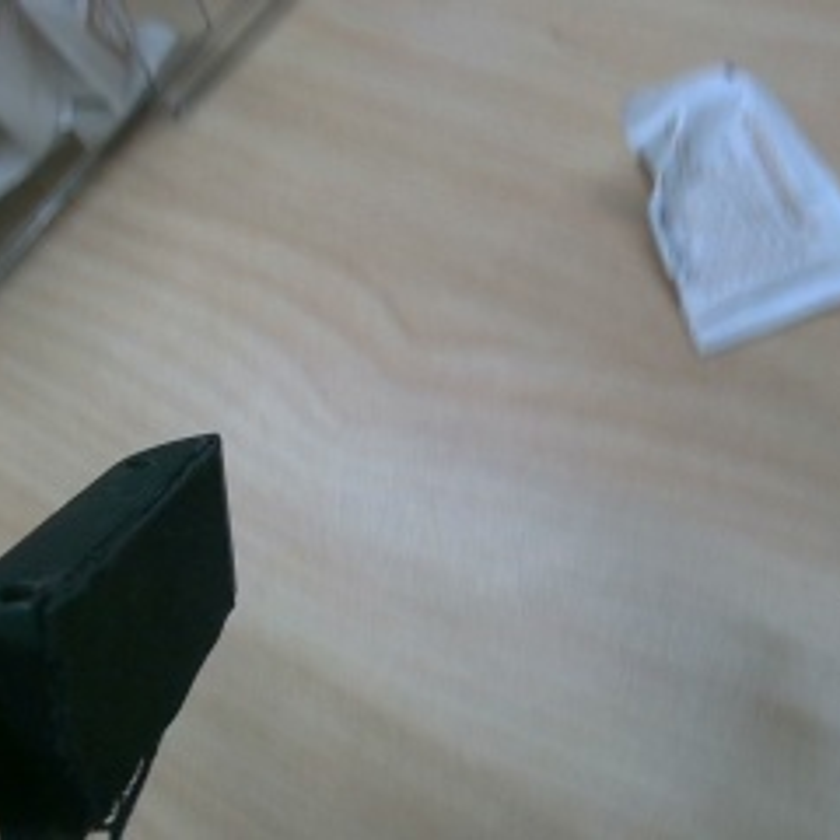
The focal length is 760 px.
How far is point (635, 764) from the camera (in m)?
0.13
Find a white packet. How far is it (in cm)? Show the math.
Location: (757, 208)
Endpoints: (653, 234), (826, 166)
Apparent span = sqrt((826 - 653)**2 + (234 - 166)**2) = 186 px
Real span ~ 4.2 cm
Depth = focal length * real span / apparent span = 760 * 4.2 / 186 = 17.2 cm
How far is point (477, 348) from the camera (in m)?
0.18
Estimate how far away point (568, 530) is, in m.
0.15
